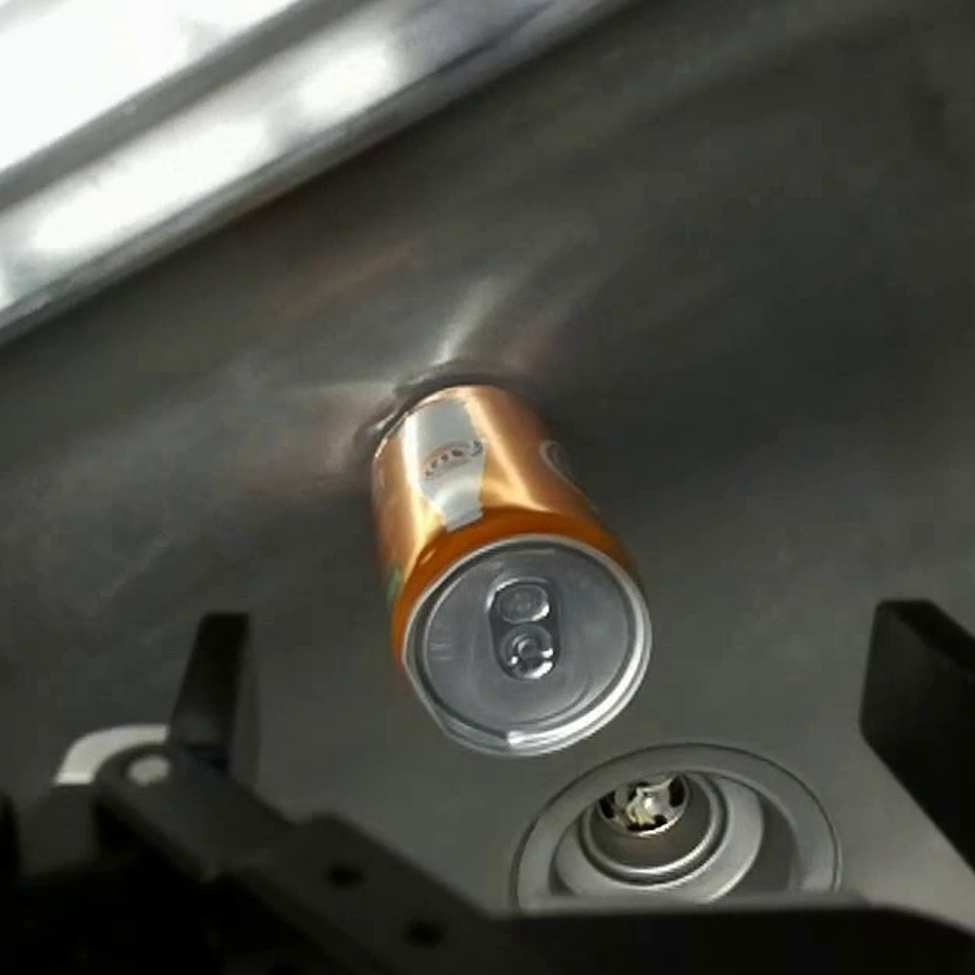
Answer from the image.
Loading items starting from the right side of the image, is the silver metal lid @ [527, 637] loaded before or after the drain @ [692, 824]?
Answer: after
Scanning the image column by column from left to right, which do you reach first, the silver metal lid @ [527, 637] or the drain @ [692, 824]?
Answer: the silver metal lid
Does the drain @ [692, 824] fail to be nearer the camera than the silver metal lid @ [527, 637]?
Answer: yes
